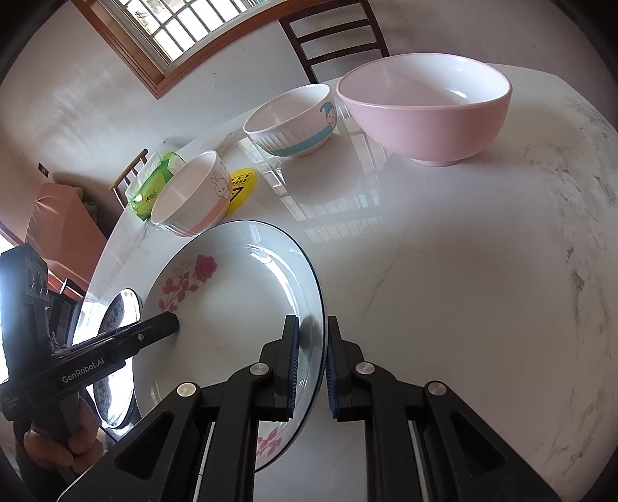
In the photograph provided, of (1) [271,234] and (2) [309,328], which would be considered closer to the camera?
(2) [309,328]

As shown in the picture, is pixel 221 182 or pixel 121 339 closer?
pixel 121 339

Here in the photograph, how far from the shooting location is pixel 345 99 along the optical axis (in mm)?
143

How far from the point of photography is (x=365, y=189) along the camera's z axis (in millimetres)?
204

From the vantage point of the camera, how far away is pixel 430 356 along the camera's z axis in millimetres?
120

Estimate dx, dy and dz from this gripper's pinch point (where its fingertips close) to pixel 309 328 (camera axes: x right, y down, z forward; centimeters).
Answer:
(0.0, -0.3, -1.3)

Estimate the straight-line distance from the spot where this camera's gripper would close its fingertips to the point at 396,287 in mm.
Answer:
65

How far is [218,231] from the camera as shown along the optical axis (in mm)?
176

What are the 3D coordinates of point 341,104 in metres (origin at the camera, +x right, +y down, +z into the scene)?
(0.054, -0.251, 0.315)

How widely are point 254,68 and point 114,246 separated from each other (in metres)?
0.925

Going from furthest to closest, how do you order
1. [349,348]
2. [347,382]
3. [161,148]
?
[161,148] > [349,348] > [347,382]

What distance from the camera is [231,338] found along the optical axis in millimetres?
159

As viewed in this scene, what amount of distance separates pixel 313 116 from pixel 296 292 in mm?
181

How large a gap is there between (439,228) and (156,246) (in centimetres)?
39.5

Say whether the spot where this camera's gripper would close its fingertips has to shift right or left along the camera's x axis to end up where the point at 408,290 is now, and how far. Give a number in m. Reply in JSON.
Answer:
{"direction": "right", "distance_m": 0.065}

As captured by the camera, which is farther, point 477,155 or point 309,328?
point 477,155

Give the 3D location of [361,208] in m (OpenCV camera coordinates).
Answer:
(0.046, -0.046, 0.195)

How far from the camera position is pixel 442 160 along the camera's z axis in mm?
148

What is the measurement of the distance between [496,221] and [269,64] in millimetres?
1096

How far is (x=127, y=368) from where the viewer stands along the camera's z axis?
22.1 centimetres

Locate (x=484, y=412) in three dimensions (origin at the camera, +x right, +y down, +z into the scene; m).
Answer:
(0.101, 0.086, 0.087)

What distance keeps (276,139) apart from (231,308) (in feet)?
0.582

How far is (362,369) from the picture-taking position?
3.05 inches

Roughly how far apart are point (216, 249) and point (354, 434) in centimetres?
16.7

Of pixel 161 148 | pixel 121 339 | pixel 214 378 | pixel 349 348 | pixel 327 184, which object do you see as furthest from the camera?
pixel 161 148

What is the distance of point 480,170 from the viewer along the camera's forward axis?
0.160 m

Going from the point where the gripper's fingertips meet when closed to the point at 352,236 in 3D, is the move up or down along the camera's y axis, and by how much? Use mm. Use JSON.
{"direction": "up", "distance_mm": 57}
